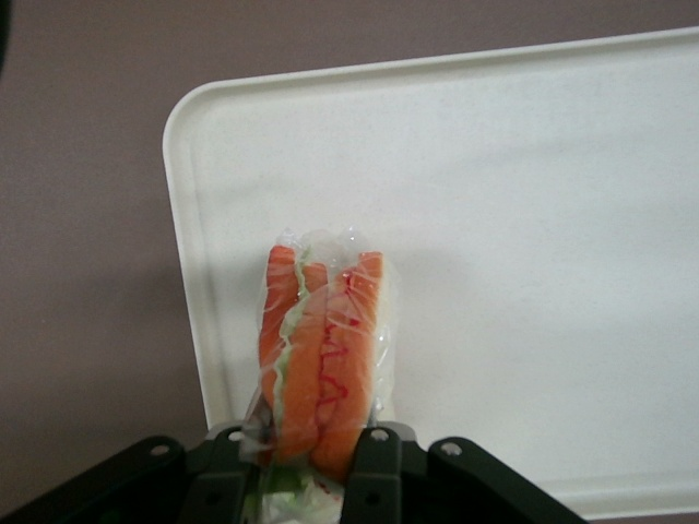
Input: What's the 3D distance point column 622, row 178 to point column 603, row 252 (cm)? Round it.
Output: 4
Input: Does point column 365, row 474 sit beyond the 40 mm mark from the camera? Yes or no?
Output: Yes.
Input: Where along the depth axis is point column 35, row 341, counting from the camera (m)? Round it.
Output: 0.25
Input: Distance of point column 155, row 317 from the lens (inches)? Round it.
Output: 10
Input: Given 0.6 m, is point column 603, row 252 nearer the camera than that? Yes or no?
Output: Yes.
